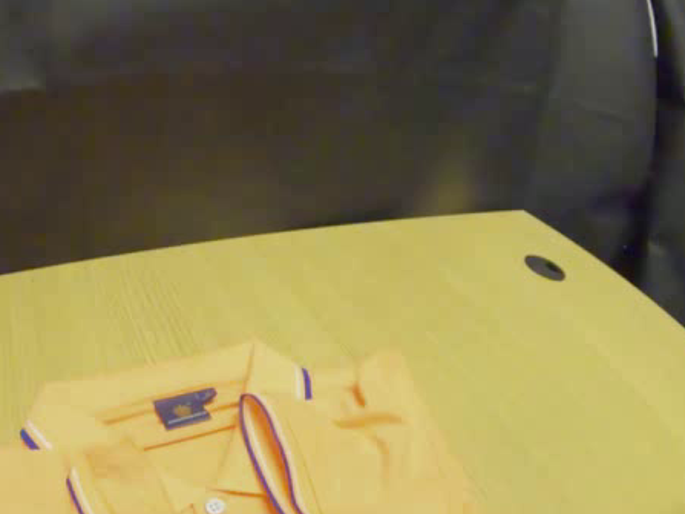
Judging by depth only, is the spot at pixel column 439, row 464 nearer to the viewer than the orange polo shirt at pixel column 353, row 504? Reply YES or NO.
NO
Depth estimate for the spot at pixel column 111, row 233, please.
44.4 cm
Which one's further back, the spot at pixel column 517, row 473 or the spot at pixel column 186, row 140?
the spot at pixel column 186, row 140
